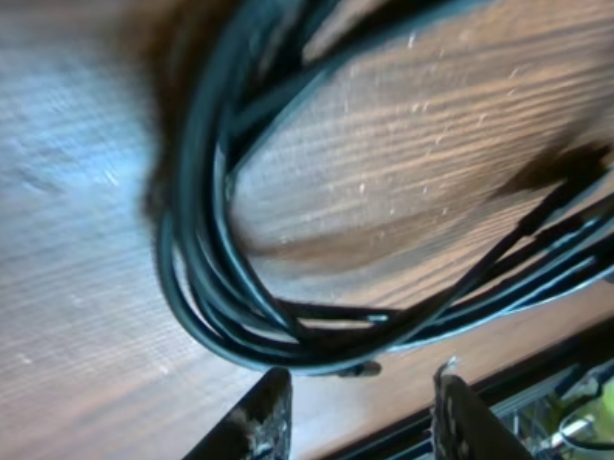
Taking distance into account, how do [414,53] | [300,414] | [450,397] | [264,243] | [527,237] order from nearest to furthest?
[450,397], [414,53], [264,243], [527,237], [300,414]

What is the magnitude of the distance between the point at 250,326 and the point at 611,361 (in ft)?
1.16

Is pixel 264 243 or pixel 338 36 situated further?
pixel 264 243

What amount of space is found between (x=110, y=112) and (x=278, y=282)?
0.07m

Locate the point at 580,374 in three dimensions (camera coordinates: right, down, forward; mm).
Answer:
(214, 113, 372)

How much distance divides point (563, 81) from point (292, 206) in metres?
0.08

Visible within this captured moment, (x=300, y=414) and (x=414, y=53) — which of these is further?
(x=300, y=414)

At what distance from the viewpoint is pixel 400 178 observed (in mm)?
134

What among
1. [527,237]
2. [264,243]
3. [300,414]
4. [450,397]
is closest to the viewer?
[450,397]

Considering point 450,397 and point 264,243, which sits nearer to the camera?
point 450,397

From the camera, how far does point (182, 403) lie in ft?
0.61

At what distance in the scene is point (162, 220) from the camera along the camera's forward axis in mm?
113

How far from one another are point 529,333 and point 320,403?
149 millimetres

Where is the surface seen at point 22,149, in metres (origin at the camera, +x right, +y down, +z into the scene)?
(-0.047, -0.013, 0.089)

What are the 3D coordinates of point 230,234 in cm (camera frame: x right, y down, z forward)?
(-1.6, 0.1, 11.4)

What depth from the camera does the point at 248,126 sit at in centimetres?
9.9

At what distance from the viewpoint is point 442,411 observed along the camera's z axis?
8.6cm

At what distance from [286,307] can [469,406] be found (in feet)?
0.31

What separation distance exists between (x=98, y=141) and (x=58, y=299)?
46 mm

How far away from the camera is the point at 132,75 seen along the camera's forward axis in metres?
0.09

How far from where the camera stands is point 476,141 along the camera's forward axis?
0.13 m

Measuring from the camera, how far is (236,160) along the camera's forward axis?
0.10 m

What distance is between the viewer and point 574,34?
11.5 centimetres
